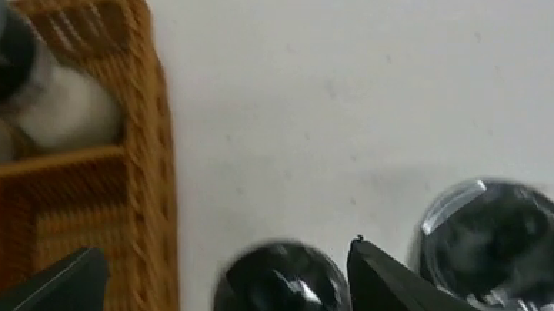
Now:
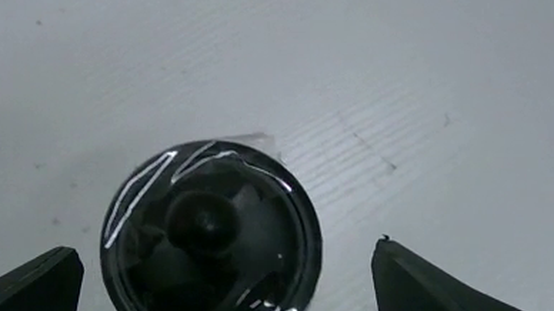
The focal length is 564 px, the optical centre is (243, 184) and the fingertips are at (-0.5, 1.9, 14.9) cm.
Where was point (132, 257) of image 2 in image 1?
[445, 244]
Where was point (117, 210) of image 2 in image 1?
[435, 211]
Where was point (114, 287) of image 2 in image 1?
[422, 258]
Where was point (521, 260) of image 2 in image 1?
out of view
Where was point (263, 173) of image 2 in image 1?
[550, 215]
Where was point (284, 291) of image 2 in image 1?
[545, 296]
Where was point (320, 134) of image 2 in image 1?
out of view
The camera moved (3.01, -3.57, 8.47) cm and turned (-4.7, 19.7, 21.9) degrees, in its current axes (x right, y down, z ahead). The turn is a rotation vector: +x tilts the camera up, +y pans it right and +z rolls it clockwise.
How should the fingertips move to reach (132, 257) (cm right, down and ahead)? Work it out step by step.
Same point in image 1: (445, 244)
Lens distortion: small
Without the rotation = (445, 244) rotated by (4.7, -19.7, -21.9) degrees = (246, 157)
Parallax in x = 246 - 132 = 114 px
Pixels from centre = 246 - 243 = 3 px
Depth = (focal length * move right - pixels from centre * move ahead) / parallax = (564 * 3.01 - 3 * 8.47) / 114 = (1697.64 - 25.41) / 114 = 1672.23 / 114 = 14.7 cm
Right of the camera = (x - centre x) * depth / focal length = (132 - 243) * 14.7 / 564 = -2.9 cm
Down from the camera = (y - centre y) * depth / focal length = (257 - 184) * 14.7 / 564 = 1.9 cm
Offset = (right, down, depth) - fingertips = (-2.9, 1.9, 14.7) - (-0.5, 1.9, 14.9) = (-2.4, 0.0, -0.2) cm
Between the fingers? maybe
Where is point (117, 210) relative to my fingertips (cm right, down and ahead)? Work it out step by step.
Same point in image 1: (435, 211)
Lens distortion: small
Without the rotation = (435, 211) rotated by (4.7, -19.7, -21.9) degrees = (227, 131)
Parallax in x = 227 - 117 = 110 px
Pixels from centre = 227 - 243 = -16 px
Depth = (focal length * move right - pixels from centre * move ahead) / parallax = (564 * 3.01 - (-16) * 8.47) / 110 = (1697.64 - (-135.52)) / 110 = 1833.16 / 110 = 16.7 cm
Right of the camera = (x - centre x) * depth / focal length = (117 - 243) * 16.7 / 564 = -3.7 cm
Down from the camera = (y - centre y) * depth / focal length = (210 - 184) * 16.7 / 564 = 0.8 cm
Offset = (right, down, depth) - fingertips = (-3.7, 0.8, 16.7) - (-0.5, 1.9, 14.9) = (-3.2, -1.1, 1.8) cm
Between the fingers? no
